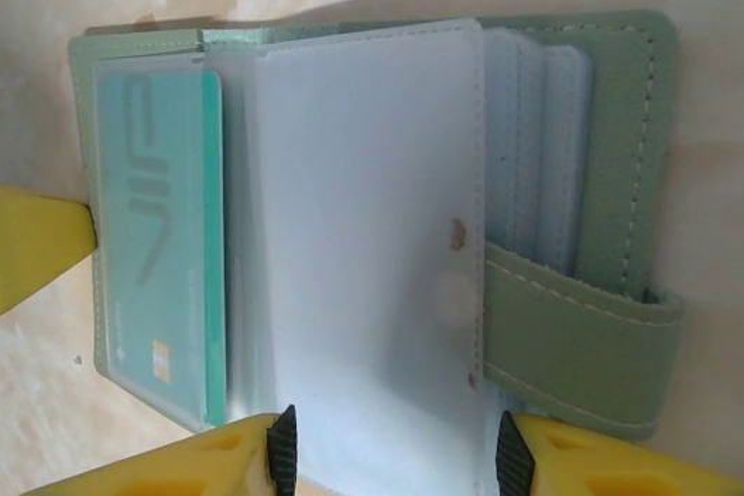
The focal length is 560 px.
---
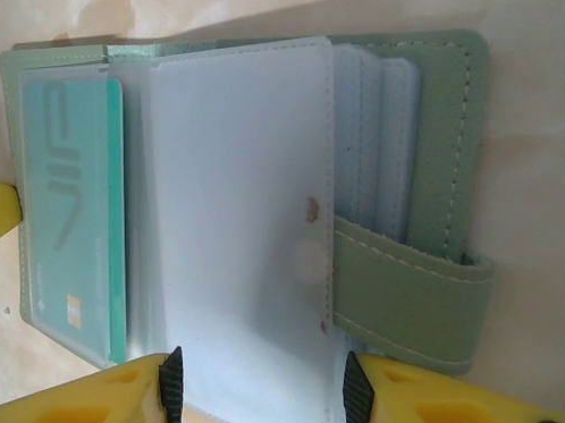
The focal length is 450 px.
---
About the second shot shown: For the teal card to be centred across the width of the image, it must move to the right.
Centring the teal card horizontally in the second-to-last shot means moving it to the right.
